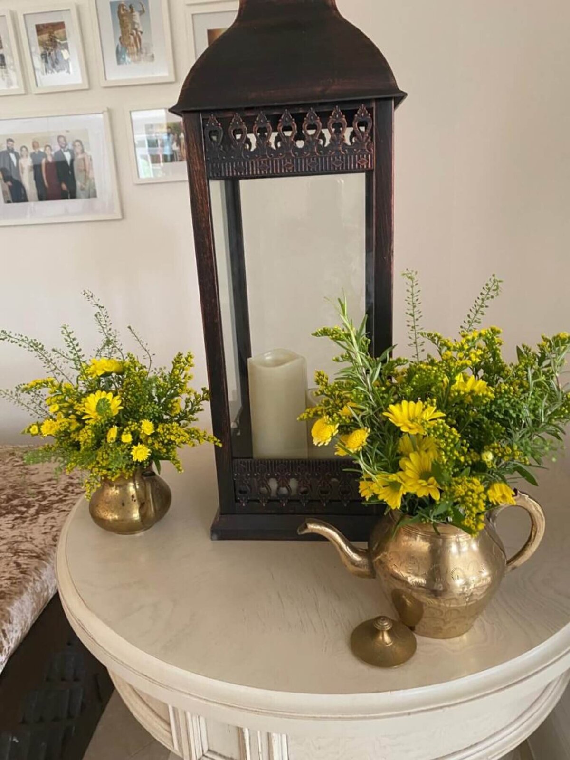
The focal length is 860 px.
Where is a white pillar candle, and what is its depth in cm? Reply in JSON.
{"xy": [277, 404], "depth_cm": 109.5}
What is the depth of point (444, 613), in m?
0.899
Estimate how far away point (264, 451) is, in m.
1.108
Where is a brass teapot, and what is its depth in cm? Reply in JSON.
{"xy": [435, 567], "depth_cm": 89.0}
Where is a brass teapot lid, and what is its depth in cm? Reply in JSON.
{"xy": [383, 642], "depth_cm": 90.4}
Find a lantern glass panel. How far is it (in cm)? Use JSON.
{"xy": [283, 298], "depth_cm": 105.9}
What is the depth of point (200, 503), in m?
1.208
